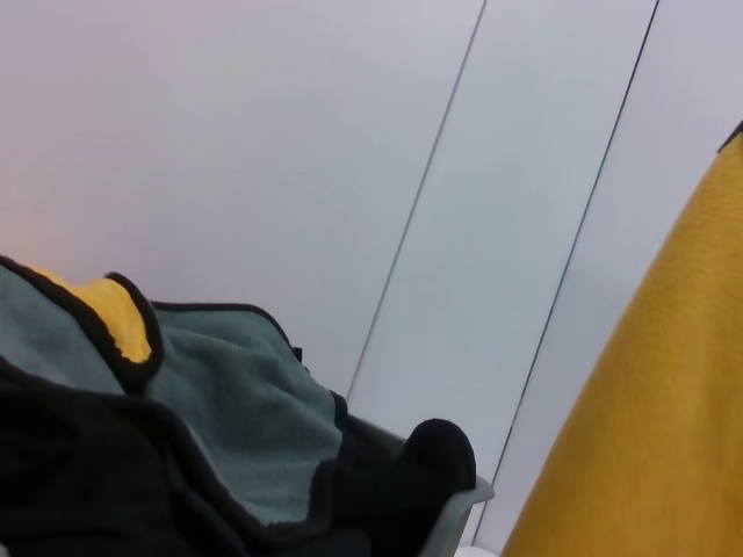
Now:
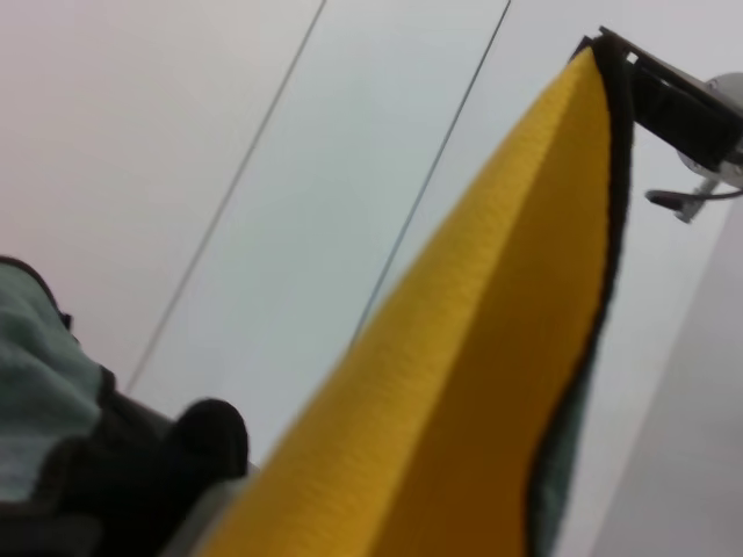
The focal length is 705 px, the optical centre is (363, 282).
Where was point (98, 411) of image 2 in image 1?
[338, 434]
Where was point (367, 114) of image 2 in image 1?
[534, 110]
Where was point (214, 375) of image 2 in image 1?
[414, 381]
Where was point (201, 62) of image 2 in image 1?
[376, 97]
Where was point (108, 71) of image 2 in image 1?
[300, 124]
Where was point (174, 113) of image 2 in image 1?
[358, 148]
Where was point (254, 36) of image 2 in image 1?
[421, 62]
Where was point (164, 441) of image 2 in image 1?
[398, 459]
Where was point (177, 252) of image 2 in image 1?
[371, 273]
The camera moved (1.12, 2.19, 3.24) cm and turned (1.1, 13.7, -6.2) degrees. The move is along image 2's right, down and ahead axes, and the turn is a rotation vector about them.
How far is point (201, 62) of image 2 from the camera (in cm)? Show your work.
Match in image 1: (376, 97)
Lens distortion: small
Corrected for the turn = (376, 97) rotated by (-1.1, -13.7, 6.2) degrees = (225, 101)
Disparity in y = 101 - 62 = 39 px
Pixels from centre = 101 - 282 = -181 px
Depth = (focal length · move down - pixels from centre · move ahead) / disparity = (705 · 2.19 - (-181) · 3.24) / 39 = (1543.95 - (-586.44)) / 39 = 2130.39 / 39 = 54.6 cm
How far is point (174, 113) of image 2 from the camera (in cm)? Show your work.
Match in image 1: (358, 148)
Lens distortion: small
Corrected for the turn = (358, 148) rotated by (-1.1, -13.7, 6.2) degrees = (201, 149)
Disparity in y = 149 - 113 = 36 px
Pixels from centre = 149 - 282 = -133 px
Depth = (focal length · move down - pixels from centre · move ahead) / disparity = (705 · 2.19 - (-133) · 3.24) / 36 = (1543.95 - (-430.92)) / 36 = 1974.87 / 36 = 54.9 cm
